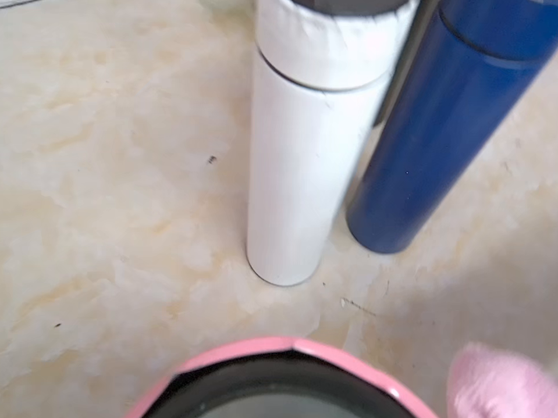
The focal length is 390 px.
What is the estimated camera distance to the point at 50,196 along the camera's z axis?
1.143ft

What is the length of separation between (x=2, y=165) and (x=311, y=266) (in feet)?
0.98

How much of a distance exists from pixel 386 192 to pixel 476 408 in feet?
0.59

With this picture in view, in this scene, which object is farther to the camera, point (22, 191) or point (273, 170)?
point (22, 191)

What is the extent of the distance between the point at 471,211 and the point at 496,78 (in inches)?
8.44

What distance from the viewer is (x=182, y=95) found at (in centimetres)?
43.0

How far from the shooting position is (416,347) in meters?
0.31

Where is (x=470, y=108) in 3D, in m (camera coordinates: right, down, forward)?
(0.102, -0.049, 0.218)

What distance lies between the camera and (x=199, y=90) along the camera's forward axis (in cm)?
43.7

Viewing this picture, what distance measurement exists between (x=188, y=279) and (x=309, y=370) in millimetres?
262

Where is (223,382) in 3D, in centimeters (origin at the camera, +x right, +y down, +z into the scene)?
(-1.1, 3.2, 7.3)

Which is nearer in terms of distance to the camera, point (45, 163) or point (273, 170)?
point (273, 170)

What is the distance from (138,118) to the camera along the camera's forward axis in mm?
407

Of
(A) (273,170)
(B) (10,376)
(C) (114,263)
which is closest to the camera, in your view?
(A) (273,170)

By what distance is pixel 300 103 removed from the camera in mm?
174

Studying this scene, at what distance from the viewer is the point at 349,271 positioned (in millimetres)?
342

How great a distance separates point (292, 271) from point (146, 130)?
0.687ft

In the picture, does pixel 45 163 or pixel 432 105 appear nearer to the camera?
pixel 432 105

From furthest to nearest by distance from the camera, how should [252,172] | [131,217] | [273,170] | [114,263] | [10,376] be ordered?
[131,217] → [114,263] → [10,376] → [252,172] → [273,170]

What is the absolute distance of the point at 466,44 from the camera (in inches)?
7.78

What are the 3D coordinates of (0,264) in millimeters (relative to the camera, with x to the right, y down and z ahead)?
(-229, 43, 311)

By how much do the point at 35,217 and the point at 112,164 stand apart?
8.1 centimetres

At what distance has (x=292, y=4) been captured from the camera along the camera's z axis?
0.15 metres
